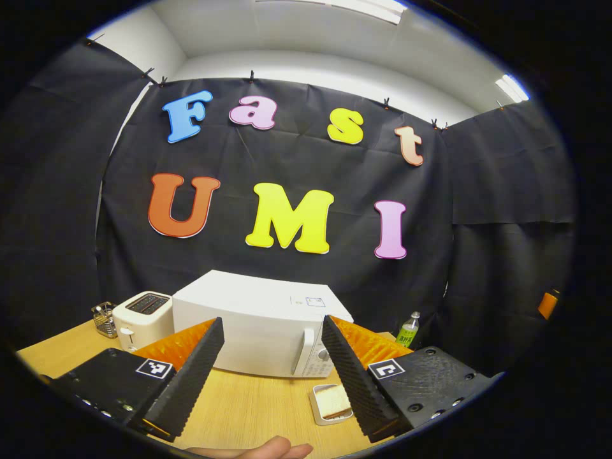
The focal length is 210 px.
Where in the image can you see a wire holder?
(105,320)

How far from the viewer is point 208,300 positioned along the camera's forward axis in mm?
369

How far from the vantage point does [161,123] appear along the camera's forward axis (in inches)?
25.60

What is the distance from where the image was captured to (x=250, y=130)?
30.50 inches

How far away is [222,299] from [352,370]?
1.273 ft

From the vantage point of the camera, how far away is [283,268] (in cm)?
78.5

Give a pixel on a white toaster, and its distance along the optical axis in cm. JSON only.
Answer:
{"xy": [143, 319], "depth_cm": 30.8}

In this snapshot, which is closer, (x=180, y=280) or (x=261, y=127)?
(x=180, y=280)

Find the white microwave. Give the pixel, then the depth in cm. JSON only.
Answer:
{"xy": [254, 324], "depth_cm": 35.4}

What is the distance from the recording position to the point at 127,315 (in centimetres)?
28.8

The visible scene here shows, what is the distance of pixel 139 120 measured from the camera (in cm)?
59.2

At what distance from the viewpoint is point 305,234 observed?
803 millimetres

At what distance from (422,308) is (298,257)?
27.75 inches

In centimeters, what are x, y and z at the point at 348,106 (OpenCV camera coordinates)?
(24.8, -72.1, 87.0)

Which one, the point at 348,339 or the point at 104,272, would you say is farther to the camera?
the point at 104,272

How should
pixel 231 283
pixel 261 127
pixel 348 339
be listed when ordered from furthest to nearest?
1. pixel 261 127
2. pixel 231 283
3. pixel 348 339

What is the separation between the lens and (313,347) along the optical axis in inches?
14.86

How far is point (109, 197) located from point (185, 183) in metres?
0.375

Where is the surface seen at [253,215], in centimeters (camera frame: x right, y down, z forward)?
(-20.3, -6.1, 76.8)

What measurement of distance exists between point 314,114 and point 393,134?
0.433m
